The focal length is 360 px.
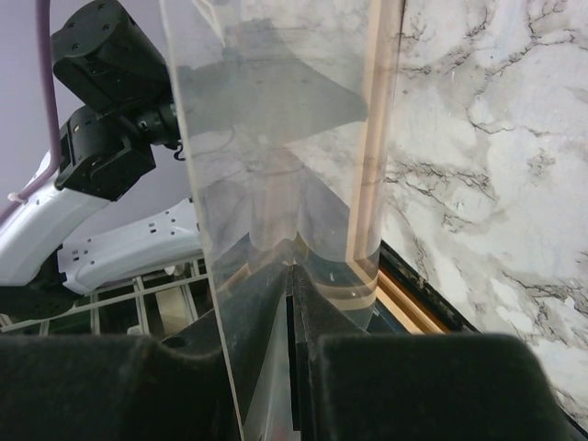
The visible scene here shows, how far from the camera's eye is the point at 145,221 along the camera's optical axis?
1.627ft

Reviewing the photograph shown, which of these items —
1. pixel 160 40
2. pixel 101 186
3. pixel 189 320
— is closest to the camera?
pixel 101 186

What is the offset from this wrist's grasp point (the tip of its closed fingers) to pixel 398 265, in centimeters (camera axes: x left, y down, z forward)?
(-10.9, 2.4, 21.7)

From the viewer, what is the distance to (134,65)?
0.903 ft

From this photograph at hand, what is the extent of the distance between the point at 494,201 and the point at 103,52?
0.296m

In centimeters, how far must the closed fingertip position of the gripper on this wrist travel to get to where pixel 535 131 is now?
17.5

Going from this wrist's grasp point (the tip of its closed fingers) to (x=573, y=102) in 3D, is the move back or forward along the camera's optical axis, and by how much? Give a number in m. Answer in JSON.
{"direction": "forward", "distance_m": 0.039}

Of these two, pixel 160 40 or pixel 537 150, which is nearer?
pixel 537 150

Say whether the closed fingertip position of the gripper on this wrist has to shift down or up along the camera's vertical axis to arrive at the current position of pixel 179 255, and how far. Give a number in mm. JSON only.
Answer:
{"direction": "down", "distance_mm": 28}

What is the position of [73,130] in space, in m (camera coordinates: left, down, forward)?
(0.204, -0.084, 0.328)

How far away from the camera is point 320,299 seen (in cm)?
10.0

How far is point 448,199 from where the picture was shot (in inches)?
11.18

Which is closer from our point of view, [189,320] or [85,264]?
[85,264]

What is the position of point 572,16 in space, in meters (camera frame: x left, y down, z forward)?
(-0.140, -0.104, 0.181)

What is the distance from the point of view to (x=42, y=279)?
1.438 ft

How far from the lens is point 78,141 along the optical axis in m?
0.322

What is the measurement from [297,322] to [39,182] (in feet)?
1.202

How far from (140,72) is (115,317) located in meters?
2.863

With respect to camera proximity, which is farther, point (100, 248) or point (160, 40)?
point (160, 40)

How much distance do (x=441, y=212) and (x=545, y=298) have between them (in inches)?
3.79

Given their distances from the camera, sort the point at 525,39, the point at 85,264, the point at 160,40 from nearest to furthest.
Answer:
the point at 525,39 → the point at 85,264 → the point at 160,40

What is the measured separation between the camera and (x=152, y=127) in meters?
0.328

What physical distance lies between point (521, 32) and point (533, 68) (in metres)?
0.022

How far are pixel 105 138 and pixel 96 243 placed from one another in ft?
0.691

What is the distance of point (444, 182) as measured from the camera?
28.4 centimetres

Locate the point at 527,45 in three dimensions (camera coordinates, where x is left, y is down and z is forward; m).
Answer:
(-0.132, -0.101, 0.203)

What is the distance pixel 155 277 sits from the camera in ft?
8.855
